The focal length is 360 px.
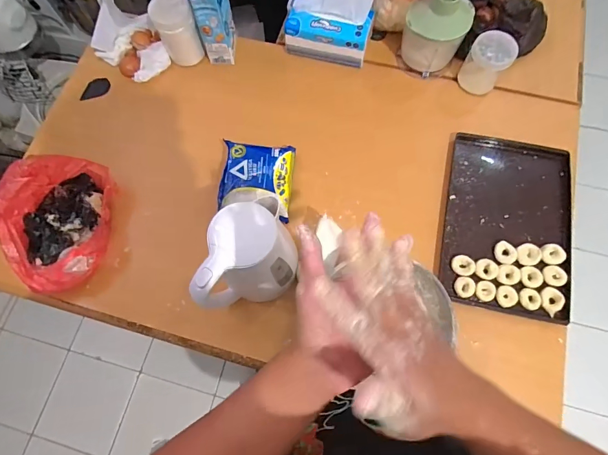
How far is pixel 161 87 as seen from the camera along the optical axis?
856 mm

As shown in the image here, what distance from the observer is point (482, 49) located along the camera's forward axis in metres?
0.730

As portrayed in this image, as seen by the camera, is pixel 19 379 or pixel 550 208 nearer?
pixel 550 208

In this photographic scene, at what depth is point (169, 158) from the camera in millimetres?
791

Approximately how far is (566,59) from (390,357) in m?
0.899

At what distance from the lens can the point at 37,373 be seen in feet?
4.590

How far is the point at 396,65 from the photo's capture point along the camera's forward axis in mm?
840

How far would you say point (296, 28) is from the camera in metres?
0.794

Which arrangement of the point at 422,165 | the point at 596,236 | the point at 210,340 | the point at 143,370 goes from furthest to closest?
the point at 596,236 > the point at 143,370 > the point at 422,165 > the point at 210,340

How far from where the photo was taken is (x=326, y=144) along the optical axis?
31.29 inches

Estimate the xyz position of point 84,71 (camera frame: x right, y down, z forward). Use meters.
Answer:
(-0.519, -0.369, 0.852)

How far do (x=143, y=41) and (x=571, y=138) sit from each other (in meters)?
0.970

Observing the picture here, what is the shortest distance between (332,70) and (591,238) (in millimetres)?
1433

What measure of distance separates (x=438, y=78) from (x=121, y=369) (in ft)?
4.554

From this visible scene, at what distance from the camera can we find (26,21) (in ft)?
3.517

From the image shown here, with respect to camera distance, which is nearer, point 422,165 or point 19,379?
point 422,165

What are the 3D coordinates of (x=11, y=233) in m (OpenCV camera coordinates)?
(-0.517, 0.011, 0.638)

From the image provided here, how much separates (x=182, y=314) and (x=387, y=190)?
480 millimetres

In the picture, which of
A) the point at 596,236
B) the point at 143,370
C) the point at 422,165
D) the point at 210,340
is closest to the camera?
the point at 210,340

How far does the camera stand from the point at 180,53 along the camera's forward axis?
84.0cm

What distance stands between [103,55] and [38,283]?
51.6 centimetres

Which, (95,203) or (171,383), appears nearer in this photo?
(95,203)

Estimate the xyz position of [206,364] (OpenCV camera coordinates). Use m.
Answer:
(-0.375, 0.526, 1.379)
